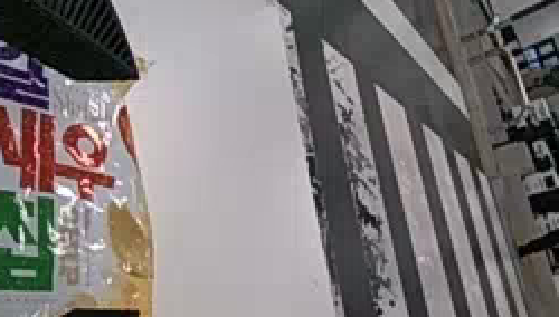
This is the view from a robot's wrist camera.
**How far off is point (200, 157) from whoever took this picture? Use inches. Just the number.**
19.4

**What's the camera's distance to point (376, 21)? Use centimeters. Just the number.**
416.2

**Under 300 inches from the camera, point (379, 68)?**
Yep

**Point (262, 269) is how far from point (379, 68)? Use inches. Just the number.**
135.4

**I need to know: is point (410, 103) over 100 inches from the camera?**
Yep

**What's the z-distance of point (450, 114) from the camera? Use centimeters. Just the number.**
547.5

